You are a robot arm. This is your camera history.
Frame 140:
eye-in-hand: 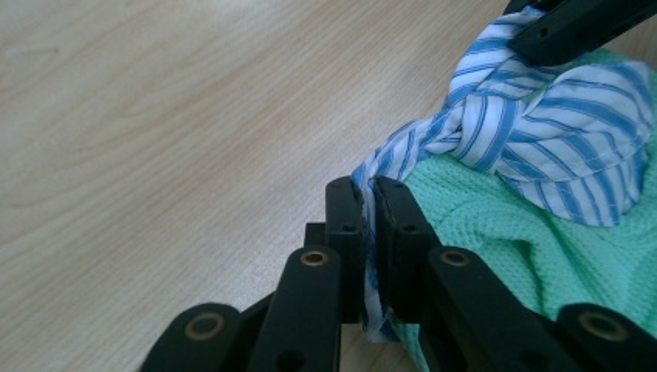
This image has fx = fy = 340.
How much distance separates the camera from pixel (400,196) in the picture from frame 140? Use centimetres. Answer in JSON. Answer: {"result_cm": 8.6}
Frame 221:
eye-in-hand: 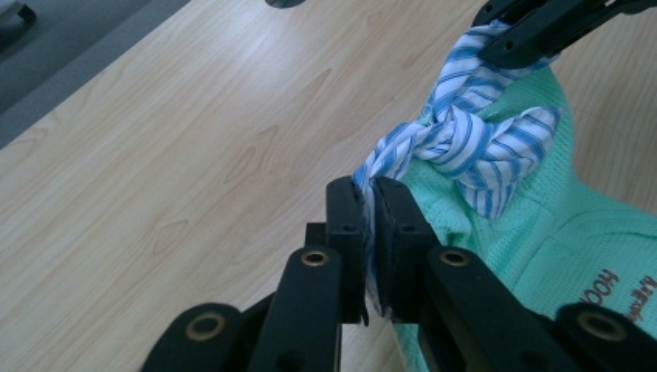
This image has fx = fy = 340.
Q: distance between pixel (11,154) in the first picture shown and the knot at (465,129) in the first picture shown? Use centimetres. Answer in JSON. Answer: {"result_cm": 17.4}
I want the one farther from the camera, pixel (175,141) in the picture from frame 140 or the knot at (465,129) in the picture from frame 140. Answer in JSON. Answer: {"result": "pixel (175,141) in the picture from frame 140"}
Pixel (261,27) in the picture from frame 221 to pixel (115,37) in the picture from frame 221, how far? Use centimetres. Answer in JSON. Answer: {"result_cm": 111.3}
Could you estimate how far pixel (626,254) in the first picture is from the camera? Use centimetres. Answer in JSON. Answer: {"result_cm": 10.5}
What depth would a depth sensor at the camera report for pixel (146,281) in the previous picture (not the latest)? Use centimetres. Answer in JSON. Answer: {"result_cm": 12.3}
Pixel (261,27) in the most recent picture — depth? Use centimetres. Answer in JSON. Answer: {"result_cm": 32.2}
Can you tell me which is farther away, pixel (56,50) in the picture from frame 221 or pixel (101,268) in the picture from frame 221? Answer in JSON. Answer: {"result": "pixel (56,50) in the picture from frame 221"}
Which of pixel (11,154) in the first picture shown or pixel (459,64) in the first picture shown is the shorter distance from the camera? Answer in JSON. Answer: {"result": "pixel (459,64) in the first picture shown"}
